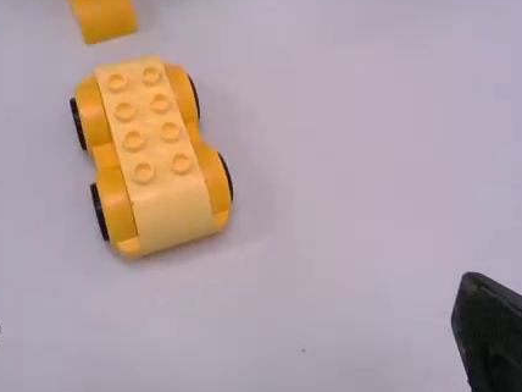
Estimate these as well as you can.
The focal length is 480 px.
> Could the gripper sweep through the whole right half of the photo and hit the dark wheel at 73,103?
No
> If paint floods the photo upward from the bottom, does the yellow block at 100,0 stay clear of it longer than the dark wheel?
Yes
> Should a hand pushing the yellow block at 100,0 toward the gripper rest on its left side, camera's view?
Yes
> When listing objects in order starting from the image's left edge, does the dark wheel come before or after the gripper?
Before
